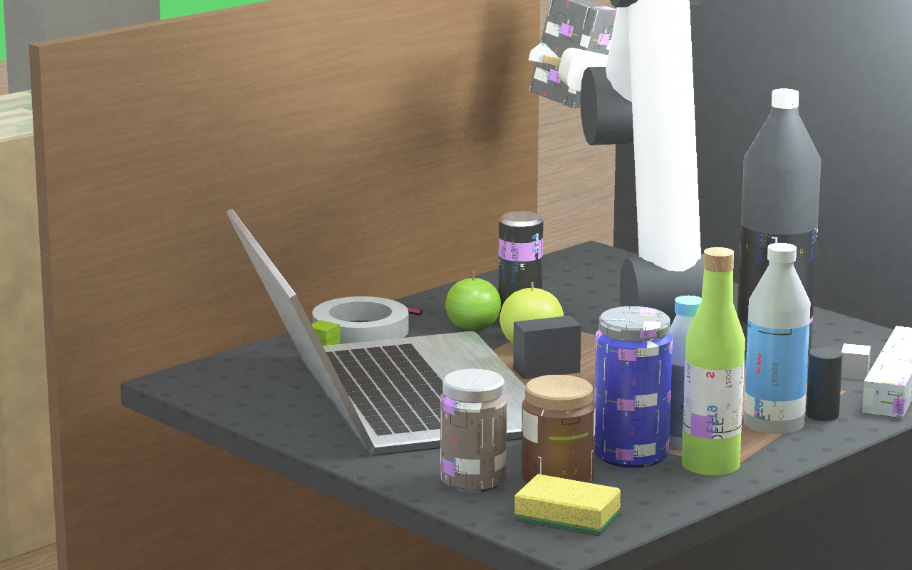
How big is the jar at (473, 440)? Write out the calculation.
Actual size ≈ 12.4 cm
Edges: (473, 369), (473, 492)
Size in the image = 492 - 369 = 123 px
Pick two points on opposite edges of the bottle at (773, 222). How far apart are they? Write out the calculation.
Actual size ≈ 8.7 cm
Edges: (741, 221), (817, 225)
Size in the image = sqrt((817 - 741)^2 + (225 - 221)^2) = 76 px
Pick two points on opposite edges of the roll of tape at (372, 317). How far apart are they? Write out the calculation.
Actual size ≈ 9.6 cm
Edges: (329, 322), (408, 314)
Size in the image = sqrt((408 - 329)^2 + (322 - 314)^2) = 79 px
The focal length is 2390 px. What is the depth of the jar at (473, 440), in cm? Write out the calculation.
Depth = focal length * actual size / size in the image = 2390 * 12.4 / 123 = 240.9 cm
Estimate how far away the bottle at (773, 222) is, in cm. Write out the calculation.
Depth = focal length * actual size / size in the image = 2390 * 8.7 / 76 = 273.6 cm
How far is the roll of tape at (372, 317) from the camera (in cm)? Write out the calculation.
Depth = focal length * actual size / size in the image = 2390 * 9.6 / 79 = 290.4 cm
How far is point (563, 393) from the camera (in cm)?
238.7
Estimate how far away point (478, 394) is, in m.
2.373
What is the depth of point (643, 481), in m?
2.439
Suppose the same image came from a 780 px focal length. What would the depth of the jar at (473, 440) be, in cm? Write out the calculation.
Depth = focal length * actual size / size in the image = 780 * 12.4 / 123 = 78.6 cm
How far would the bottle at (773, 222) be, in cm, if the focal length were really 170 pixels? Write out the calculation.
Depth = focal length * actual size / size in the image = 170 * 8.7 / 76 = 19.5 cm
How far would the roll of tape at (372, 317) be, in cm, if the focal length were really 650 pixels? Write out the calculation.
Depth = focal length * actual size / size in the image = 650 * 9.6 / 79 = 79.0 cm
